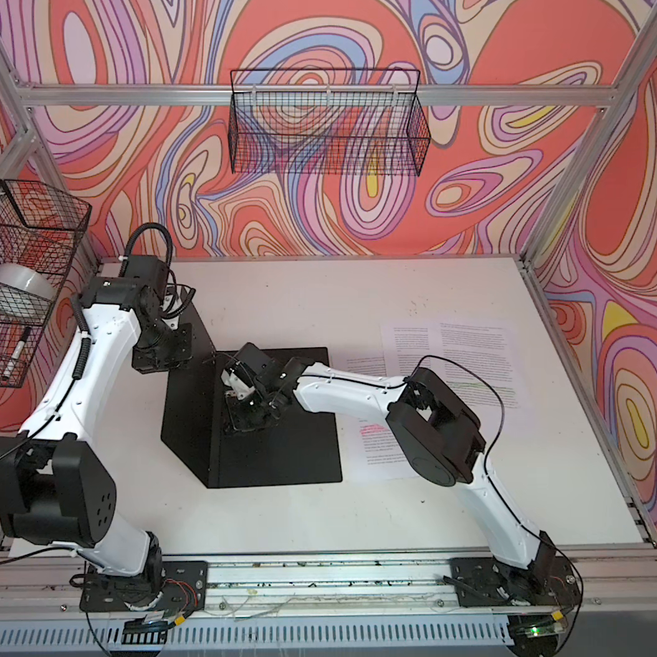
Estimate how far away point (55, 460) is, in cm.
42.1
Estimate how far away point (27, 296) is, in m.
0.716
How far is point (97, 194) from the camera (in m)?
1.114
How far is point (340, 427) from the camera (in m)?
0.926
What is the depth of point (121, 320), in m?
0.544
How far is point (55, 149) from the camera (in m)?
1.019
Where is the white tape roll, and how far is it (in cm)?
(24, 278), 75.2 cm
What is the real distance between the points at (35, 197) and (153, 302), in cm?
54.2
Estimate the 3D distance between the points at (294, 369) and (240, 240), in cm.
59.8
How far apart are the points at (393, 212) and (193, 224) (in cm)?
52.0
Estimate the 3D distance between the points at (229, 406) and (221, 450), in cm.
12.5
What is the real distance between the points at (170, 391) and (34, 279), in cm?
29.7
